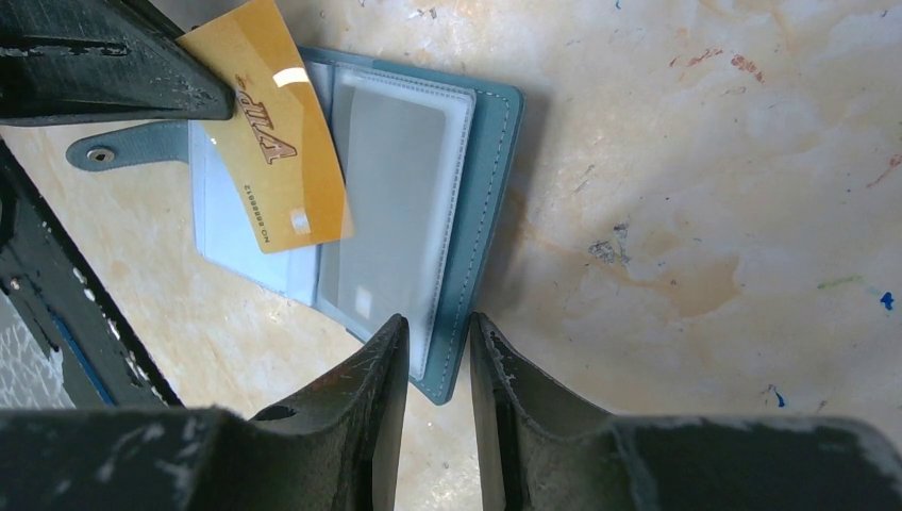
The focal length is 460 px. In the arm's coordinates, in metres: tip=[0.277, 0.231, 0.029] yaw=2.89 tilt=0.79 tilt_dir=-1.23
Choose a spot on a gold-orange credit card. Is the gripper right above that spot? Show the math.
Gold-orange credit card: pixel (273, 141)
Going straight down, the gripper lands at: (439, 322)
Error right in the image ≈ -0.072 m
Error up in the image ≈ 0.056 m
Image right, in the arm's axes = (cos(yaw), sin(yaw)) = (cos(2.89), sin(2.89)) = (-0.969, 0.249)
Image up, in the arm's axes = (-sin(yaw), cos(yaw)) = (-0.249, -0.969)
Move = error right · image right + error up · image up = -0.072 · (-0.969, 0.249) + 0.056 · (-0.249, -0.969) = (0.056, -0.072) m
New position = tip + move = (0.277, 0.231) + (0.056, -0.072) = (0.333, 0.159) m
Length of the move = √(0.056² + (-0.072)²) = 0.091 m
Lined up (within 0.02 m)? 0.091 ≥ 0.02, so no
